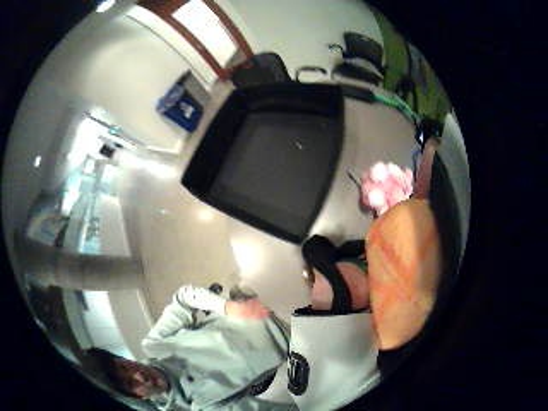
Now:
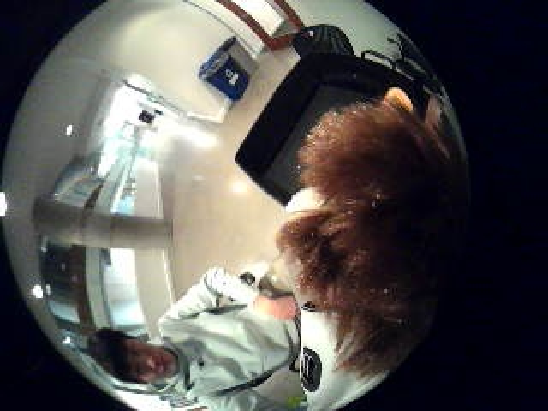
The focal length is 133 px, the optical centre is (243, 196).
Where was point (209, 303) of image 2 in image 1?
[186, 319]
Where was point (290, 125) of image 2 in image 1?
[225, 150]
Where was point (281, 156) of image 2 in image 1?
[221, 175]
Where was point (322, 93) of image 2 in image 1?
[250, 120]
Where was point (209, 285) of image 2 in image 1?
[181, 300]
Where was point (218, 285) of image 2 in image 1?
[189, 299]
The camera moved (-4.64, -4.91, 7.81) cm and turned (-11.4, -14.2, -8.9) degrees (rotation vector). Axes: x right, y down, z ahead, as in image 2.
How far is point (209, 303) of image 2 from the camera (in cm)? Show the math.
Same point in image 1: (186, 319)
Lens distortion: too large to triangulate
Depth ≈ 41.2 cm
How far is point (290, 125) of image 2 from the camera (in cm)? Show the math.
Same point in image 1: (225, 150)
Lens distortion: too large to triangulate
Depth ≈ 30.2 cm
